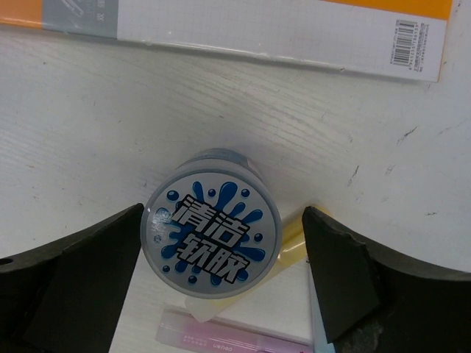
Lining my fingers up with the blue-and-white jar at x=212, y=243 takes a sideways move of 4 millimeters left.
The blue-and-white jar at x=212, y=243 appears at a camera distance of 130 millimeters.
